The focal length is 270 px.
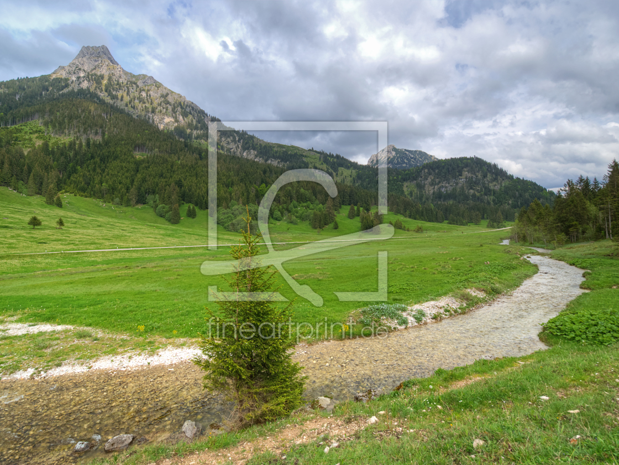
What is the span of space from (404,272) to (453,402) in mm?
34355

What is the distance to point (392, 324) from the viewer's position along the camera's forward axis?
2314 cm

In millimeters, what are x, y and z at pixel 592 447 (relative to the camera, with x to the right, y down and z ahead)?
(5550, 4235, 5524)

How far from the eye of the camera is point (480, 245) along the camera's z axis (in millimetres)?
82025

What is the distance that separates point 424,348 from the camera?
62.1 feet

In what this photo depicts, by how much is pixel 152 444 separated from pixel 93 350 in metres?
11.7

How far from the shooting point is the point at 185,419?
11.8 metres

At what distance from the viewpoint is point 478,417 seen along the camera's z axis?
808 centimetres

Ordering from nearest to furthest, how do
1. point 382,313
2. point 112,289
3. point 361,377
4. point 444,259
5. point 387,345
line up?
point 361,377 < point 387,345 < point 382,313 < point 112,289 < point 444,259

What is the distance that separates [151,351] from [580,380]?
2216cm

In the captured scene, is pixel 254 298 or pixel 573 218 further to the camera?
pixel 573 218

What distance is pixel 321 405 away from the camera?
41.2 ft

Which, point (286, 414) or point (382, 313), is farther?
point (382, 313)

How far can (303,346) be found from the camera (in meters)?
19.4

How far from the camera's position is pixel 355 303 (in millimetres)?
27343

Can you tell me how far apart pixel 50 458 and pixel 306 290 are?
84.0 feet

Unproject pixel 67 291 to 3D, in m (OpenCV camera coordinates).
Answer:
(-29.37, 7.23, 30.98)

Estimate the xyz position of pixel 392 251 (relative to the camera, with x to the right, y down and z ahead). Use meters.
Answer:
(22.56, 5.31, 74.78)

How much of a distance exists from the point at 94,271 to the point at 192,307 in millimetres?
30923

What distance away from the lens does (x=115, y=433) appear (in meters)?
10.8

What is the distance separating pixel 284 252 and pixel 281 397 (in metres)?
65.5

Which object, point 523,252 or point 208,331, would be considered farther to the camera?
point 523,252

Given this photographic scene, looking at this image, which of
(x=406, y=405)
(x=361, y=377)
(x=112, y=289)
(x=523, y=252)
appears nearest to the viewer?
(x=406, y=405)
